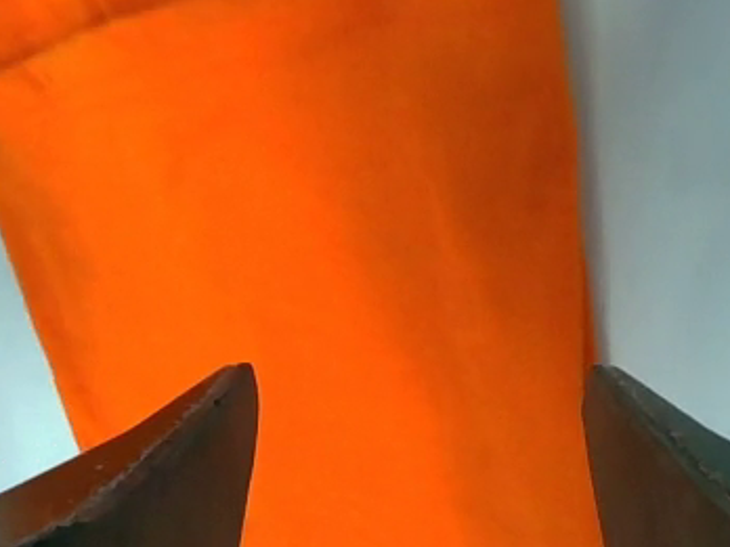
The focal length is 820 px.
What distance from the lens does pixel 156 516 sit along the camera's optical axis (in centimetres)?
9.3

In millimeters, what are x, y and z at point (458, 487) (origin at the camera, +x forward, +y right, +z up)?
(217, 25, -58)

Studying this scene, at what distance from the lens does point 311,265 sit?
0.222m

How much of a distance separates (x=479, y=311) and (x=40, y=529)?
13.5cm

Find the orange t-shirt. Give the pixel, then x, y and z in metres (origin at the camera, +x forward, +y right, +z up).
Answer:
[305, 204], at (0.217, -0.015, 0.018)

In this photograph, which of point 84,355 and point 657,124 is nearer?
point 657,124

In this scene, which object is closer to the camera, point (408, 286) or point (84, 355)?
point (408, 286)

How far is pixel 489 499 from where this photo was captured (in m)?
0.213

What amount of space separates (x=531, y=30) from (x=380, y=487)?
0.132 m

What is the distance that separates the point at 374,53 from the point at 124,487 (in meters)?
0.132

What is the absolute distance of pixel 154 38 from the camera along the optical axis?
0.228m

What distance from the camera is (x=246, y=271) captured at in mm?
237

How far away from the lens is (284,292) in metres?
0.231

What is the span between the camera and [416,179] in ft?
0.637

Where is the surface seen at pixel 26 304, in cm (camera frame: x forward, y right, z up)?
(30.5, -12.3, -1.2)

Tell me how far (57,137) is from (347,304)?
113 mm

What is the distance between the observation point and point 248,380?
5.35 inches
